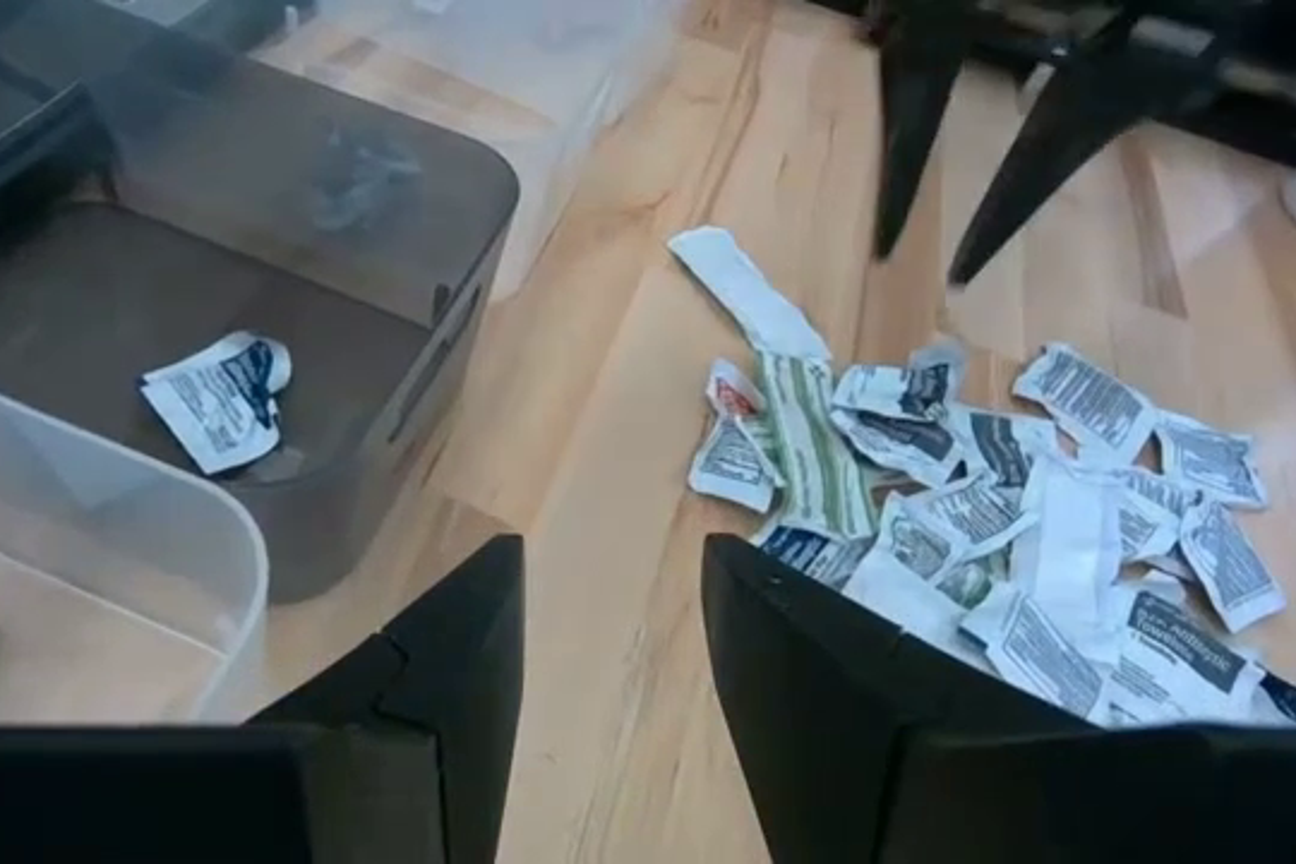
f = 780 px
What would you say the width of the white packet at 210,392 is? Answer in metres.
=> I'd put it at 0.043 m.
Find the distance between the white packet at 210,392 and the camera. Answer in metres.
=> Depth: 0.250 m.
